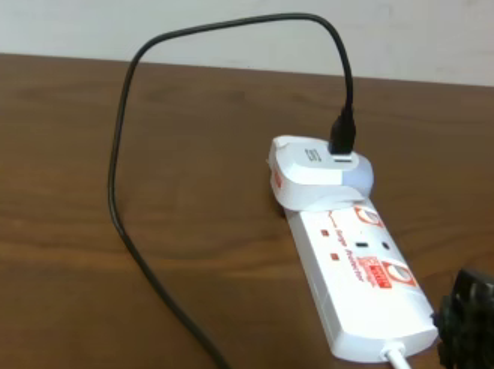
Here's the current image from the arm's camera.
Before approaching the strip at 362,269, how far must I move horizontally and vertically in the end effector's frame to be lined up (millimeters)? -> It's 103mm right and 123mm down.
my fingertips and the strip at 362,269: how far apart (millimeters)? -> It measures 233mm.
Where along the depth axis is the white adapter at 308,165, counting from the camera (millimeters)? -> Approximately 345mm.
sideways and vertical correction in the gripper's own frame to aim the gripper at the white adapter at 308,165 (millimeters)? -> Go 81mm right and 87mm down.
